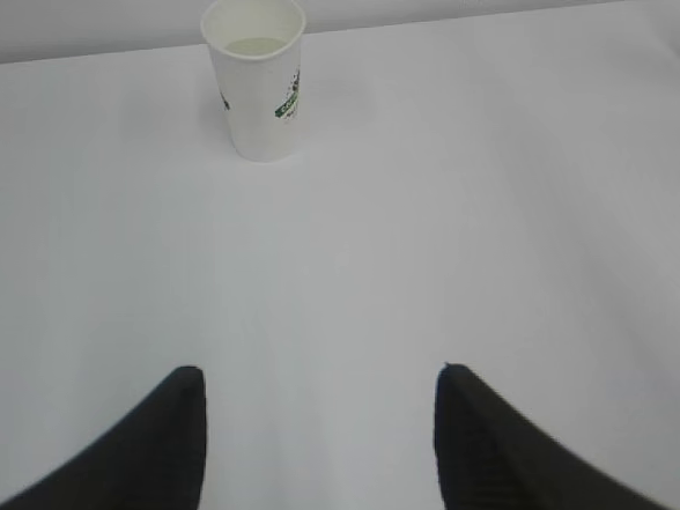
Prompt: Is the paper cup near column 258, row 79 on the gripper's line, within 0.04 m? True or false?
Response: False

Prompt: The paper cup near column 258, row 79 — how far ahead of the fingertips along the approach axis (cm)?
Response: Around 34.3 cm to go.

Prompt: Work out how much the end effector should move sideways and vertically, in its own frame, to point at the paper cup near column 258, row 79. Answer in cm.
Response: Go 4.3 cm left and 4.5 cm up.

